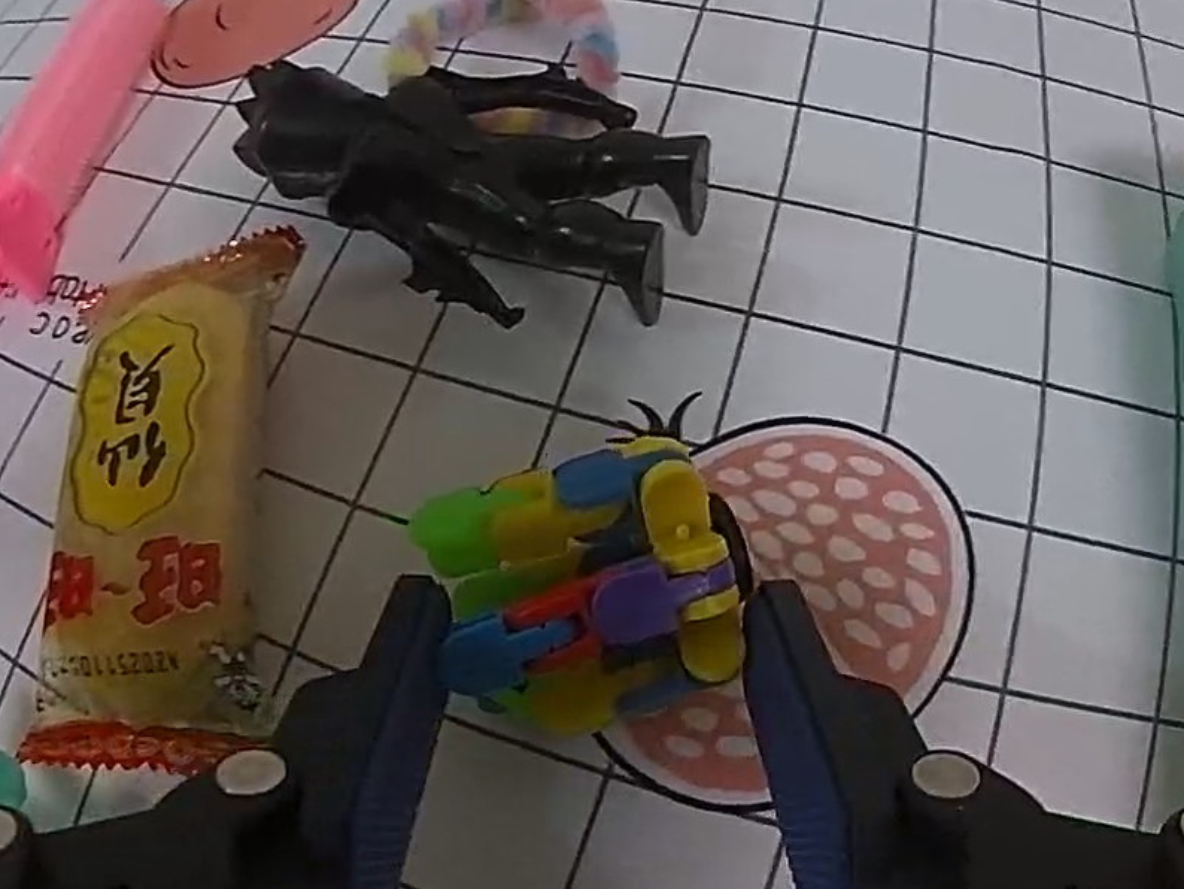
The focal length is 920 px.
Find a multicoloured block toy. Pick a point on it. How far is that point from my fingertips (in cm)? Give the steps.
Where the fingertips would meet: pixel (593, 612), depth ≈ 12.9 cm
Multicoloured block toy: pixel (598, 576), depth ≈ 11.4 cm
Forward = object depth − fingertip depth = 11.4 − 12.9 = -1.5 cm
Right of the fingertips ≈ 0.0 cm
Down from the fingertips ≈ -0.9 cm
Total distance = √(forward² + right² + down²) = √((-1.5)² + 0.0² + (-0.9)²) = 1.7 cm
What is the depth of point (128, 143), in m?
0.23
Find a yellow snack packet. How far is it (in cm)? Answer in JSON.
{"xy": [151, 603], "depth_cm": 12.9}
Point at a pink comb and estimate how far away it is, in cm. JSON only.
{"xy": [2, 233], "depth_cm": 18.4}
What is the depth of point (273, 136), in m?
0.18
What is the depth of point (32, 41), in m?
0.27
